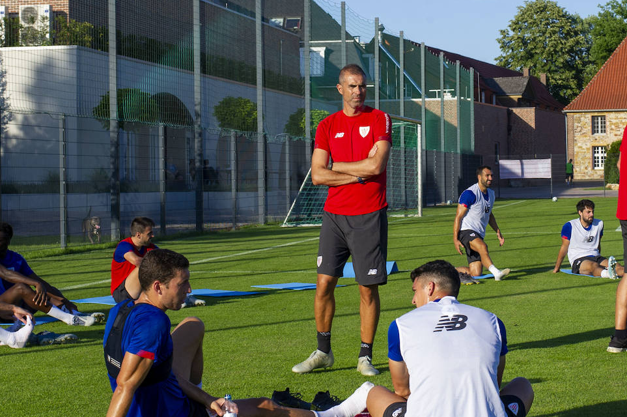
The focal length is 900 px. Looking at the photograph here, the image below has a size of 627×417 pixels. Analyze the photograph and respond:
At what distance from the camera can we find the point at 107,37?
1830 cm

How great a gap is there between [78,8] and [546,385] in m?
14.2

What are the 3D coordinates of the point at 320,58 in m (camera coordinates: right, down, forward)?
(0.22, -5.10, 30.47)

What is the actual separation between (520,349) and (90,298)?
18.4 ft

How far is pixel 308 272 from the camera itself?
13.8 m

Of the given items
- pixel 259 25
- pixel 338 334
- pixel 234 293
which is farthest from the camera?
pixel 259 25

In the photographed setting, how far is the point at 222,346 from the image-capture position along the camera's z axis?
770cm

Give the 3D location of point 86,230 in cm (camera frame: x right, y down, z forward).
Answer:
(-458, 45, 1795)

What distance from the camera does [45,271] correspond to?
1415cm

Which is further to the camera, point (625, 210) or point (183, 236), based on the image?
point (183, 236)

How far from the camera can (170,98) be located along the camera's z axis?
810 inches

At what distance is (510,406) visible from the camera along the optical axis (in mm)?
4581

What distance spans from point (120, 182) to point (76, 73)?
261 cm

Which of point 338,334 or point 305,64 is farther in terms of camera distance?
point 305,64

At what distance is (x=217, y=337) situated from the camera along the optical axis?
819 cm

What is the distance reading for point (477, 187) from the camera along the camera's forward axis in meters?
13.3

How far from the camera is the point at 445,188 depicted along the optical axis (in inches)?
1604

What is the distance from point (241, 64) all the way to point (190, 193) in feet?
14.9

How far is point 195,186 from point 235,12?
5212 millimetres

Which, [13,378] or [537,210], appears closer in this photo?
[13,378]

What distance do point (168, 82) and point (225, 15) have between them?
12.5 ft

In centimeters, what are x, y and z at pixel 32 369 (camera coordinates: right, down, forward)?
(-217, 124, 690)

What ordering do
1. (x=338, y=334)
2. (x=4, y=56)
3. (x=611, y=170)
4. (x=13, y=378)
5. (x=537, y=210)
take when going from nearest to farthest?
(x=13, y=378) < (x=338, y=334) < (x=4, y=56) < (x=537, y=210) < (x=611, y=170)
